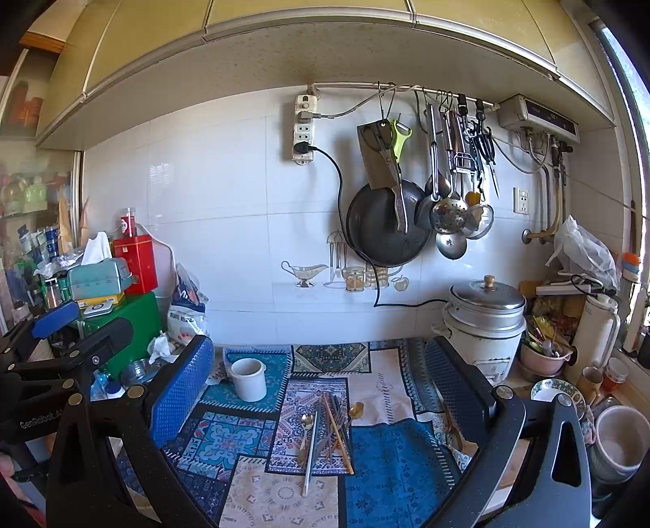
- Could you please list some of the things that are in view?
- In view are a white cup, a patterned cloth, chopsticks, spoons, a black pan, hanging ladles, scissors, a power strip, a lidded white cooker, and red and green containers.
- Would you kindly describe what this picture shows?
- A robot's two grippers reach over a kitchen counter covered with a patchwork-patterned cloth, with cookware and other household items around it and more hanging on the tiled wall.
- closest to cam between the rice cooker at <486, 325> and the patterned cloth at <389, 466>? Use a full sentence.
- Weighing the rice cooker at <486, 325> against the patterned cloth at <389, 466> for camera distance, the nearer is the patterned cloth.
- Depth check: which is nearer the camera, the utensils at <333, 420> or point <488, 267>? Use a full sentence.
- Checking the utensils at <333, 420> against point <488, 267>, the one with less depth is the utensils at <333, 420>.
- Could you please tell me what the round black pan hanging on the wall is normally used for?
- It is normally used for frying or cooking food on a stove.
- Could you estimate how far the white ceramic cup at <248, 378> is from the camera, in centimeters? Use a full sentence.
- The camera sees the white ceramic cup at <248, 378> at a depth of 55.9 centimeters.
